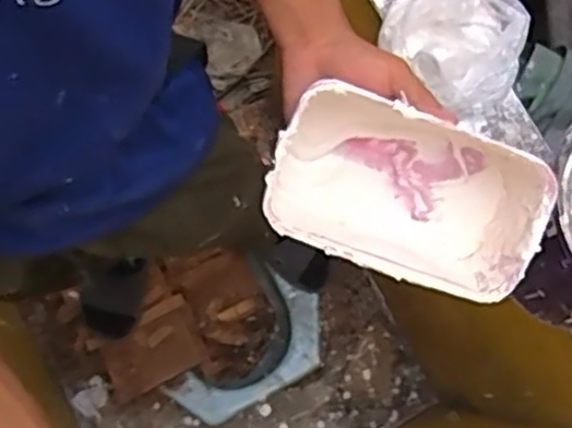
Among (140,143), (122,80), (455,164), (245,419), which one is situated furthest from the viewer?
(245,419)

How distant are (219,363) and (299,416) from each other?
0.657ft

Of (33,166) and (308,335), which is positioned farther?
(308,335)

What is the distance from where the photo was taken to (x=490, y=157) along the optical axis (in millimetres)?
560

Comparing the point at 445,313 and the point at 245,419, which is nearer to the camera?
the point at 445,313

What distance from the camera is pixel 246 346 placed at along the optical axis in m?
1.588

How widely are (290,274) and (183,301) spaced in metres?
0.223

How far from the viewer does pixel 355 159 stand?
0.558 metres

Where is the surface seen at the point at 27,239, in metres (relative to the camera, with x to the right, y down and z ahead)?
(-0.211, 0.020, 0.613)

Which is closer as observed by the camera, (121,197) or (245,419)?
(121,197)

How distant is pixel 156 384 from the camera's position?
1.466 meters

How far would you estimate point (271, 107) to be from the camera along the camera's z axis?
1.633 metres

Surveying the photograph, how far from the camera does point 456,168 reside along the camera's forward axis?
0.563 m

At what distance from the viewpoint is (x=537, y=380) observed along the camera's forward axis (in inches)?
36.39

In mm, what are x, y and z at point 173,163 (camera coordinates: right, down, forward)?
(-99, -45, 650)

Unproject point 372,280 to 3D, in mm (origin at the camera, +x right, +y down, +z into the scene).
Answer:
(179, 134, 1506)

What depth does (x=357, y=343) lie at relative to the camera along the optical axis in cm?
152.7

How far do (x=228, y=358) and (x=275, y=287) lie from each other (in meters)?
0.185

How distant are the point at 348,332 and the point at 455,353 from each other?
352mm

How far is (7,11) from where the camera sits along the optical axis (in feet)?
1.096

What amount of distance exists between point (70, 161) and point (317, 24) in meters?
0.200

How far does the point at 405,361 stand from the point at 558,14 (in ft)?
2.395

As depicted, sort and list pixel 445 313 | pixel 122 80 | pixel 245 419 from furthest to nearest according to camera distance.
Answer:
pixel 245 419
pixel 445 313
pixel 122 80
